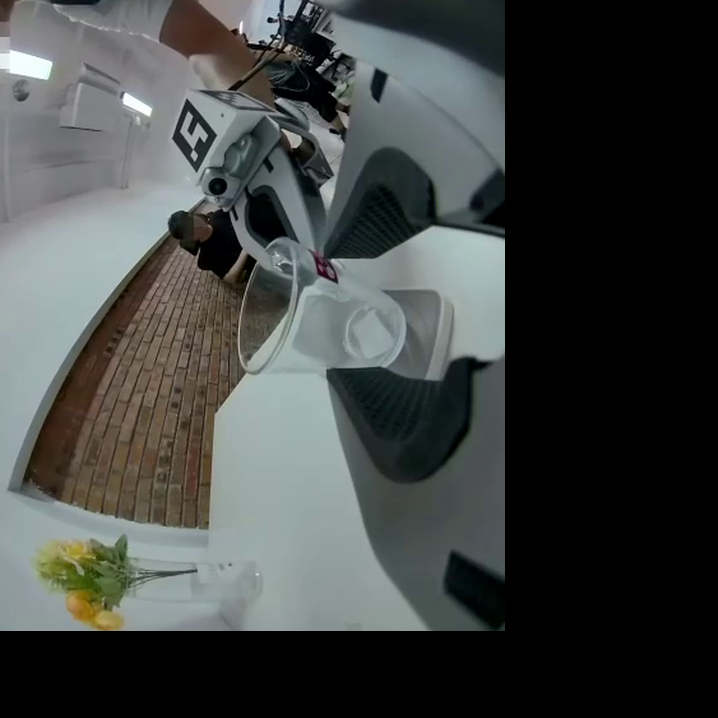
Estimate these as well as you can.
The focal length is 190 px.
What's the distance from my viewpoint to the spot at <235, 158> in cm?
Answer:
13.8
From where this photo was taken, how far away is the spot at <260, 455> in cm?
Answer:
30.8
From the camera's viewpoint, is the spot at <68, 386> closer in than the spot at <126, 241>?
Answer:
yes
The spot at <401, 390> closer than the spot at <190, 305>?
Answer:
yes
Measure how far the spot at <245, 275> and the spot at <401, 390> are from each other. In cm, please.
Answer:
131.2
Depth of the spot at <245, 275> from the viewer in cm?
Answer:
134.0
